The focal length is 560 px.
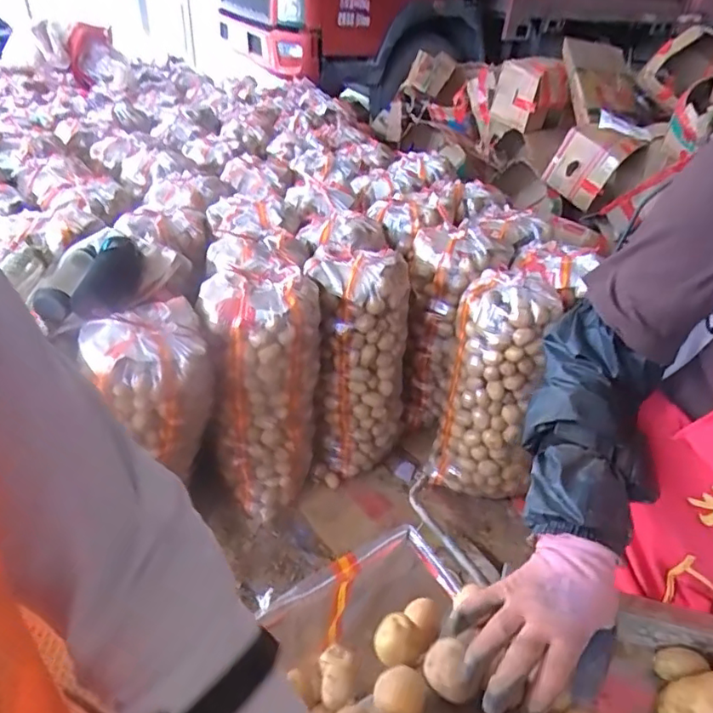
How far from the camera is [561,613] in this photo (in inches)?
18.29

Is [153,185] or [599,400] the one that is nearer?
[599,400]

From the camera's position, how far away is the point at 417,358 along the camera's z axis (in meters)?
1.700

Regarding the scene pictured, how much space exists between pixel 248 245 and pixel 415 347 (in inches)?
22.89

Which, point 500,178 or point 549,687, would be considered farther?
point 500,178

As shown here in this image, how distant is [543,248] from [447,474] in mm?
702

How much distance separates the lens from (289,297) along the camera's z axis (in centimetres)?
125.2

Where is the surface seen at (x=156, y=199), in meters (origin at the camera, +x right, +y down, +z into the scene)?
(-0.574, -0.451, 1.623)

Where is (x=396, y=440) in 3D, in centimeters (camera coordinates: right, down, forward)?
(12.2, 25.8, 173.6)

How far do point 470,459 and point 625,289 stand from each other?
104.2 cm

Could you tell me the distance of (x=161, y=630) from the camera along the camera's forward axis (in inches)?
11.42

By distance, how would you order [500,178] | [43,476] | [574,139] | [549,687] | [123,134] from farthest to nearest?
[500,178] > [574,139] > [123,134] > [549,687] > [43,476]

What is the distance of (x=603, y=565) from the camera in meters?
0.497

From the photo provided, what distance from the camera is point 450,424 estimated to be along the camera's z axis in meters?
1.532

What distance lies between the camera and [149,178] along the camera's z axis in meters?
1.814

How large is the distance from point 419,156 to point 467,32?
2.077 feet

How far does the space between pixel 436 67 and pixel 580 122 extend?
0.639 meters

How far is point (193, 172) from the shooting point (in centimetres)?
176.7

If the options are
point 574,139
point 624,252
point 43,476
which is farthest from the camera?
point 574,139

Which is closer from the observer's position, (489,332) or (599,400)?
(599,400)

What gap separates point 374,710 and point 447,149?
242.9cm

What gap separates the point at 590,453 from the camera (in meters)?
0.539

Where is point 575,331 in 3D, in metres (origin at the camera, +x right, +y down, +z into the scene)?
(0.228, -0.026, 0.588)
